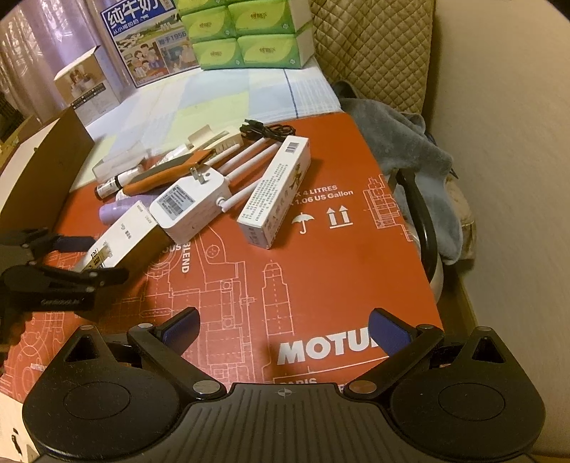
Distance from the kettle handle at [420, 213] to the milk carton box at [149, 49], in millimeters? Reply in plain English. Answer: They're about 715 mm apart.
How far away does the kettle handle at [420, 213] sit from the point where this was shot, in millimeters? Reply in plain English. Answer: Around 286 mm.
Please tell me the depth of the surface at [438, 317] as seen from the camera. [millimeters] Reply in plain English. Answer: About 201 mm from the camera.
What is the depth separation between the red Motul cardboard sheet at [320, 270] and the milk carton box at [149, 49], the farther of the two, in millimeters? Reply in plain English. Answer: My estimate is 232 mm.
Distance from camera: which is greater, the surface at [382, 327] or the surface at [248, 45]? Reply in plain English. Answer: the surface at [248, 45]
